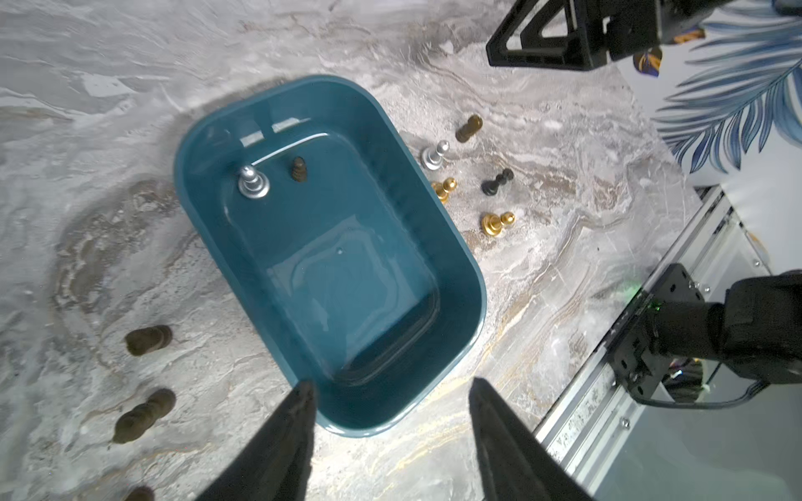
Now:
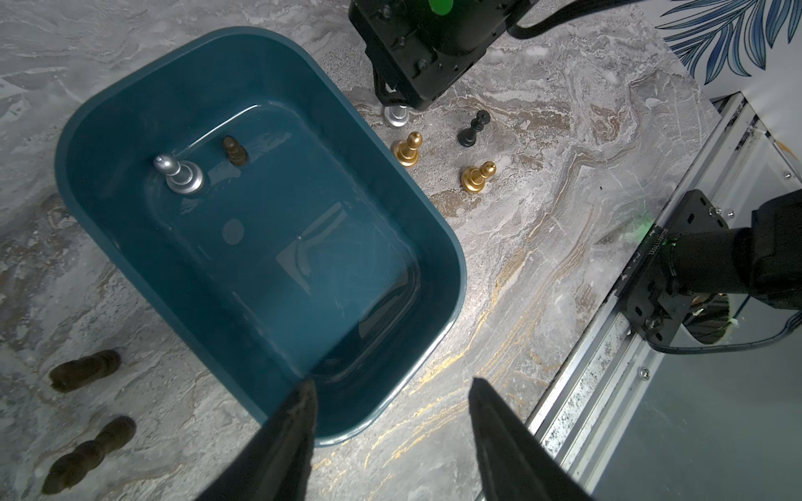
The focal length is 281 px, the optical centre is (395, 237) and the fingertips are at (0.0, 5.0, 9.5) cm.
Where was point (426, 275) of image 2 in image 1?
[446, 301]
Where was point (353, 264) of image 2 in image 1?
[383, 281]
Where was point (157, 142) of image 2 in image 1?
[238, 152]
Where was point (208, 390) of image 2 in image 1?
[243, 376]
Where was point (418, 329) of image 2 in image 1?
[436, 349]
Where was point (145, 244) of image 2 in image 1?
[222, 237]
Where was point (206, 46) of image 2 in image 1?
[302, 87]
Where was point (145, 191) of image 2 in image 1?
[221, 191]
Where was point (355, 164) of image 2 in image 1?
[397, 196]
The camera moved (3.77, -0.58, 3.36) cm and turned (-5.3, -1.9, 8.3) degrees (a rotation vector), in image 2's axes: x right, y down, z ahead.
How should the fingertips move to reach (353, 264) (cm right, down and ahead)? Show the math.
Same point in image 1: (383, 281)
Lens distortion: small
Without the rotation = (383, 281) rotated by (5.3, 1.9, -8.3) degrees = (397, 255)
Parallax in x = 397 - 353 = 44 px
Pixels from centre = 397 - 395 = 2 px
Depth = (focal length · move right - pixels from centre · move ahead) / parallax = (281 · 3.77 - 2 · 3.36) / 44 = (1059.37 - 6.72) / 44 = 1052.65 / 44 = 23.9 cm
Right of the camera = (x - centre x) · depth / focal length = (353 - 395) · 23.9 / 281 = -3.6 cm
Down from the camera = (y - centre y) · depth / focal length = (264 - 237) · 23.9 / 281 = 2.3 cm
From the fingertips = (right, down, depth) - fingertips = (-3.6, 2.3, 23.9) - (0.0, 5.0, 9.5) = (-3.6, -2.7, 14.4) cm
Between the fingers? no
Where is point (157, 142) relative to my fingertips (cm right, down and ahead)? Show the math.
Same point in image 1: (238, 152)
Lens distortion: small
Without the rotation = (238, 152) rotated by (5.3, 1.9, -8.3) degrees = (233, 148)
Parallax in x = 233 - 157 = 76 px
Pixels from centre = 233 - 395 = -162 px
Depth = (focal length · move right - pixels from centre · move ahead) / parallax = (281 · 3.77 - (-162) · 3.36) / 76 = (1059.37 - (-544.32)) / 76 = 1603.69 / 76 = 21.1 cm
Right of the camera ≈ -17.9 cm
Down from the camera ≈ -6.6 cm
From the fingertips = (right, down, depth) - fingertips = (-17.9, -6.6, 21.1) - (0.0, 5.0, 9.5) = (-17.9, -11.6, 11.6) cm
Between the fingers? no
